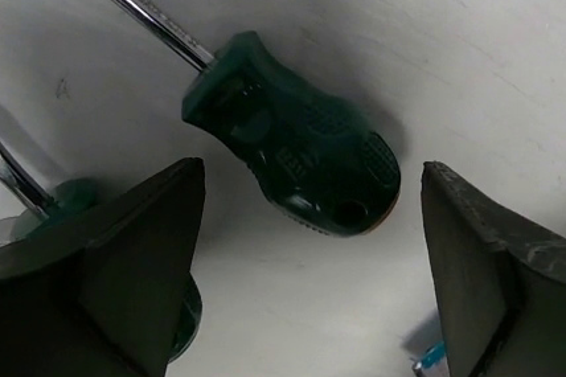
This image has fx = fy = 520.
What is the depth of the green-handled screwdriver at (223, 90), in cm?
13.7
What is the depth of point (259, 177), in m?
0.13
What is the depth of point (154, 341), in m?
0.11
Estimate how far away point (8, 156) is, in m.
0.14
